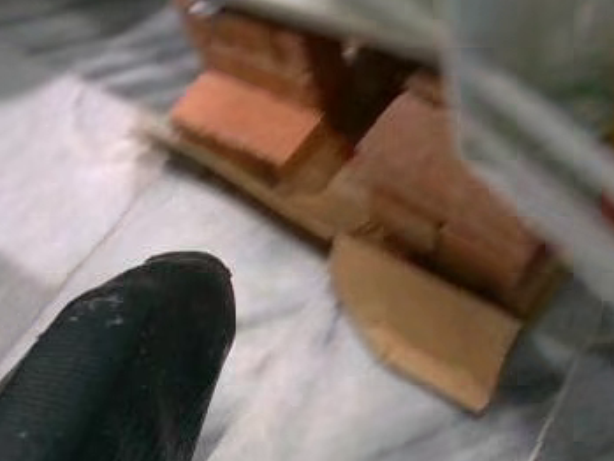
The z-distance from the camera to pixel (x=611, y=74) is 404 mm.
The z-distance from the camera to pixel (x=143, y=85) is 1094 mm.
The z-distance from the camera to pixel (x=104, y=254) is 954 mm.
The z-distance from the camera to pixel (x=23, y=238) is 1004 mm.
